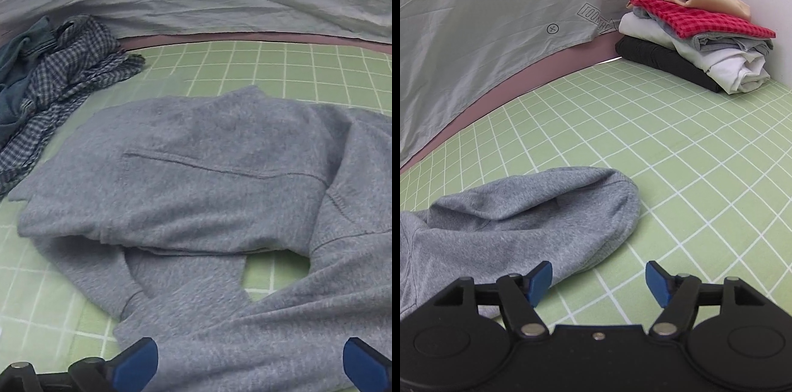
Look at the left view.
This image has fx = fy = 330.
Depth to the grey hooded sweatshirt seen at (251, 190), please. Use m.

0.246

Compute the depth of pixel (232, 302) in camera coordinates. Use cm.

20.9

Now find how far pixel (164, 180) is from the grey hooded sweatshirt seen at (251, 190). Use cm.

6.5

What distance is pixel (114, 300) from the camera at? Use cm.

22.7

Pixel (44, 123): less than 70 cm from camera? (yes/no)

yes

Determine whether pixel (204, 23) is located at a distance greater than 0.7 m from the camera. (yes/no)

no

